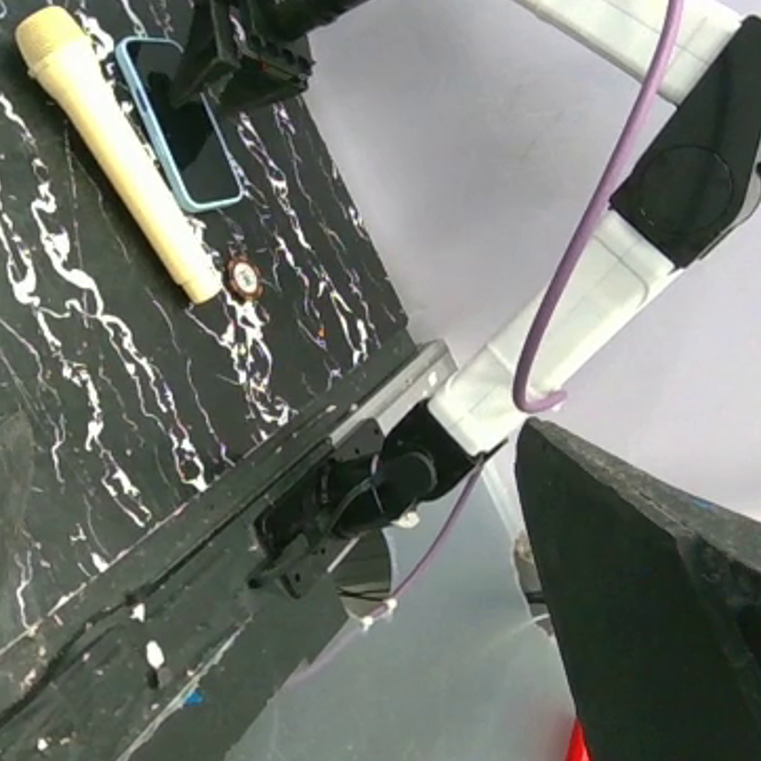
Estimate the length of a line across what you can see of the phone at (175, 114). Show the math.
Actual span: about 15.6 cm
Endpoints: (143, 38), (216, 208)
Span in pixels = sqrt((216 - 143)^2 + (208 - 38)^2) = 185 px
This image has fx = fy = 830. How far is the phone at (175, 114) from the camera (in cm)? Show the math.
Depth = focal length * actual span / span in pixels = 830 * 15.6 / 185 = 70.0 cm
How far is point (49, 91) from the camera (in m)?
0.571
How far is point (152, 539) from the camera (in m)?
0.546
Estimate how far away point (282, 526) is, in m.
0.633
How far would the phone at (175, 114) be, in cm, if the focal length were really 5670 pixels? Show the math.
Depth = focal length * actual span / span in pixels = 5670 * 15.6 / 185 = 478.1 cm
